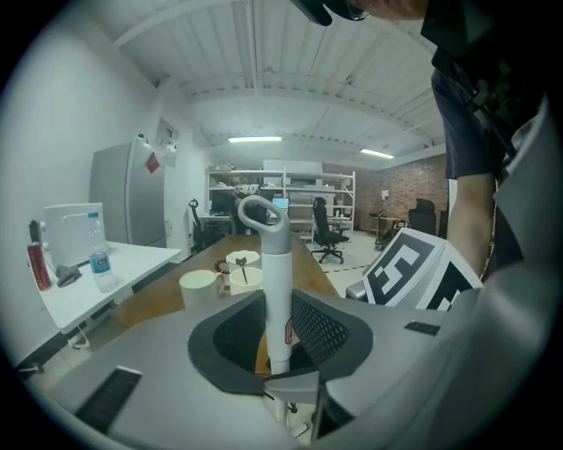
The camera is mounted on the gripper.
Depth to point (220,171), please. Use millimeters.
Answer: 3021 mm
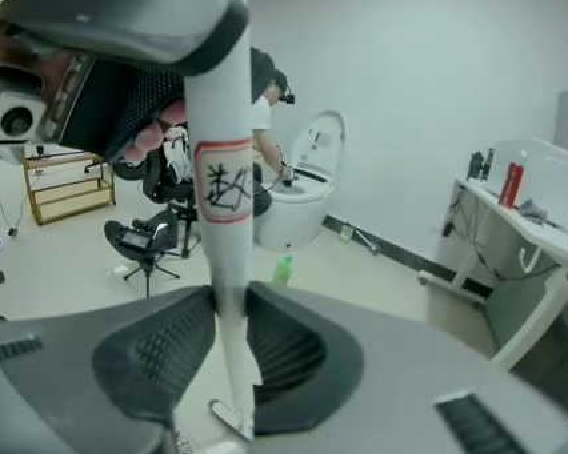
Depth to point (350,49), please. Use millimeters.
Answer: 1280 mm
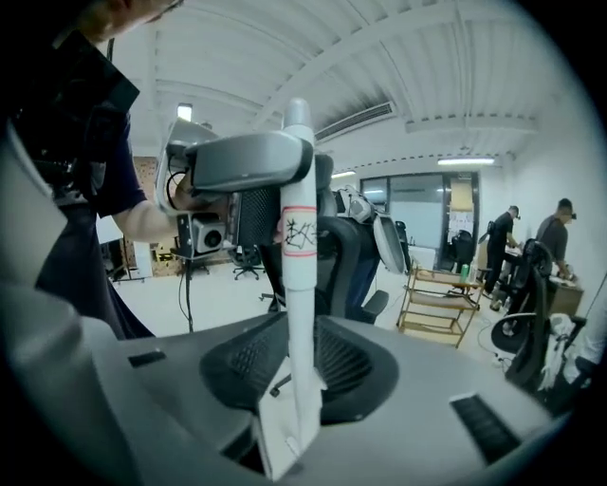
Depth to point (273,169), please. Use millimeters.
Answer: 67 mm
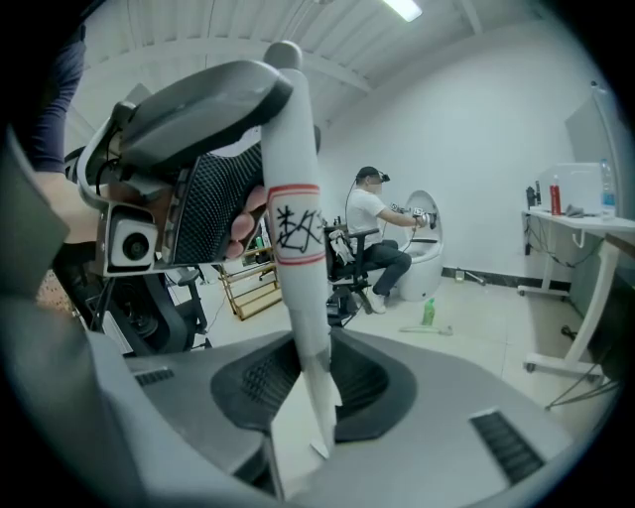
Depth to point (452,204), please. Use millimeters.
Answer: 1239 mm
